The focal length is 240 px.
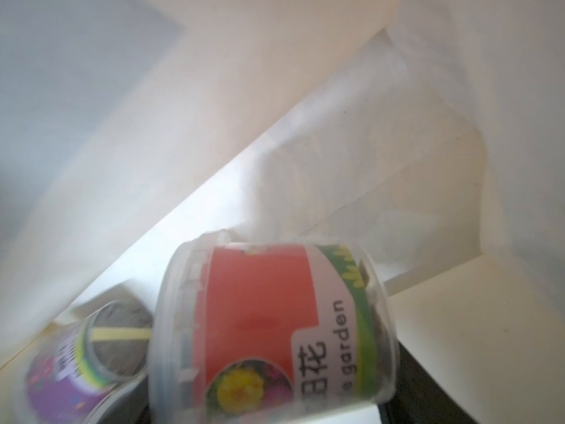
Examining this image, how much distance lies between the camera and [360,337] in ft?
0.200

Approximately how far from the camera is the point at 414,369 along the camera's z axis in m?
0.061

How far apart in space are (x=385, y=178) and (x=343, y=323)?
0.333 feet

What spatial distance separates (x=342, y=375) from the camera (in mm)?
59

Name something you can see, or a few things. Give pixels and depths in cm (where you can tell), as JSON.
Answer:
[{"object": "purple jar", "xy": [77, 375], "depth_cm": 16.0}, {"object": "red-labelled seed jar", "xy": [256, 312]}]

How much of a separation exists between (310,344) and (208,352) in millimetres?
25

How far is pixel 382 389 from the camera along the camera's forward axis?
6.2cm

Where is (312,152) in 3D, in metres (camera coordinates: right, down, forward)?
(0.018, -0.033, 0.140)

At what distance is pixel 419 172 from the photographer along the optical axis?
135 millimetres

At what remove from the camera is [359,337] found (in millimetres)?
61

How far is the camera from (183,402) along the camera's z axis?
2.23 inches

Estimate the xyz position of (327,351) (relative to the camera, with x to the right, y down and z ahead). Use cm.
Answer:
(1.1, 3.2, 6.0)

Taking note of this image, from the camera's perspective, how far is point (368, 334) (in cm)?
6.1

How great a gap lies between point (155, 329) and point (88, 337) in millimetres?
150
